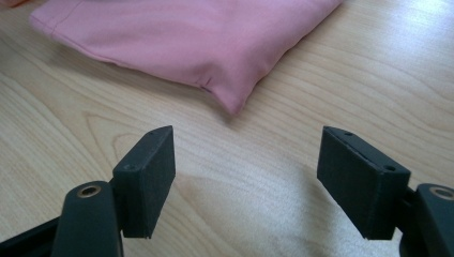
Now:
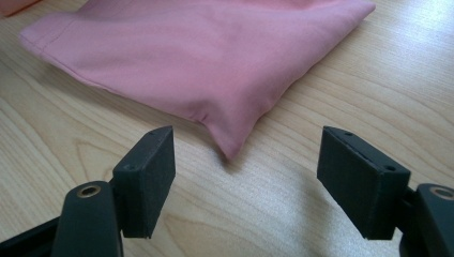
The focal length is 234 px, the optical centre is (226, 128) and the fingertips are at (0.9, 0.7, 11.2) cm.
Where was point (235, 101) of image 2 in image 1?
[236, 61]
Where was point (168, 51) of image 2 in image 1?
[171, 27]
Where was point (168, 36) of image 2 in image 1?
[170, 15]
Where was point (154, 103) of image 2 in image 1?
[161, 71]
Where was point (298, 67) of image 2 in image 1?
[291, 35]
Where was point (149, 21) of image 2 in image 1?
[151, 3]
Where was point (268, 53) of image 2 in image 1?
[263, 21]
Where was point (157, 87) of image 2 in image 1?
[163, 57]
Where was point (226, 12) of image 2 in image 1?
out of view
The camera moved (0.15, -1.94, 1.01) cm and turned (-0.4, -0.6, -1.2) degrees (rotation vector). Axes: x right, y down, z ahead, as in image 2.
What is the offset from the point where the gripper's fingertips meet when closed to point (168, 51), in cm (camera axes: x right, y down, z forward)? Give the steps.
In image 1: (171, 27)
Lens distortion: small
With the camera's turn undone = (171, 27) rotated by (0.4, 0.6, 1.2) degrees = (176, 24)
Shift in y = 24 - 51 = -27 px
Pixels from centre = 24 - 128 = -104 px
Depth = (focal length * move down - pixels from centre * move ahead) / shift = (234 * (-1.94) - (-104) * 1.01) / (-27) = (-453.96 - (-105.04)) / (-27) = -348.92 / (-27) = 12.9 cm
Right of the camera = (x - centre x) * depth / focal length = (168 - 226) * 12.9 / 234 = -3.2 cm
Down from the camera = (y - centre y) * depth / focal length = (51 - 128) * 12.9 / 234 = -4.2 cm
Offset = (right, down, depth) - fingertips = (-3.2, -4.2, 12.9) - (0.9, 0.7, 11.2) = (-4.1, -4.9, 1.7) cm
Between the fingers? no
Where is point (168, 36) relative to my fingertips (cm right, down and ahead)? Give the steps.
In image 1: (170, 15)
Lens distortion: small
With the camera's turn undone = (170, 15) rotated by (0.4, 0.6, 1.2) degrees = (175, 12)
Shift in y = 12 - 36 = -24 px
Pixels from centre = 12 - 128 = -116 px
Depth = (focal length * move down - pixels from centre * move ahead) / shift = (234 * (-1.94) - (-116) * 1.01) / (-24) = (-453.96 - (-117.16)) / (-24) = -336.8 / (-24) = 14.0 cm
Right of the camera = (x - centre x) * depth / focal length = (168 - 226) * 14.0 / 234 = -3.5 cm
Down from the camera = (y - centre y) * depth / focal length = (36 - 128) * 14.0 / 234 = -5.5 cm
Offset = (right, down, depth) - fingertips = (-3.5, -5.5, 14.0) - (0.9, 0.7, 11.2) = (-4.4, -6.2, 2.8) cm
Between the fingers? no
